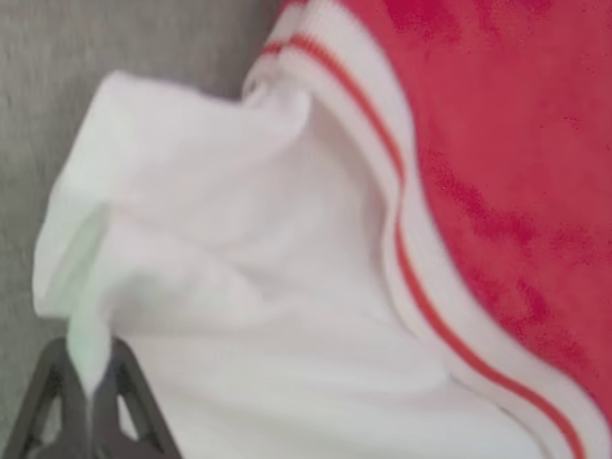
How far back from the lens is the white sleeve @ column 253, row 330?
0.135 m
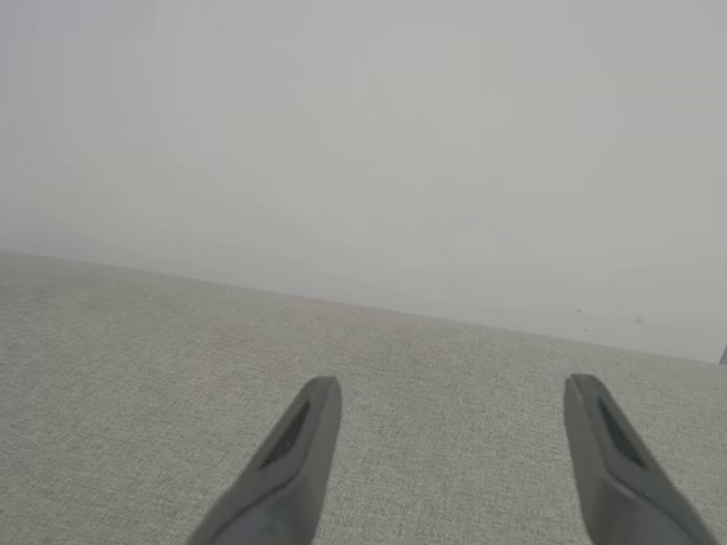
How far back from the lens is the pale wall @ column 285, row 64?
0.550 m
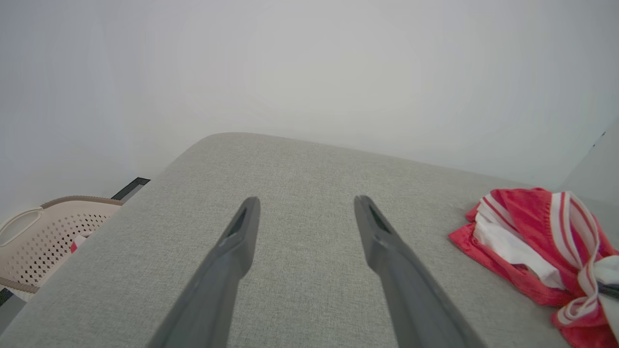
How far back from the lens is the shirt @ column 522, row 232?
0.278 m
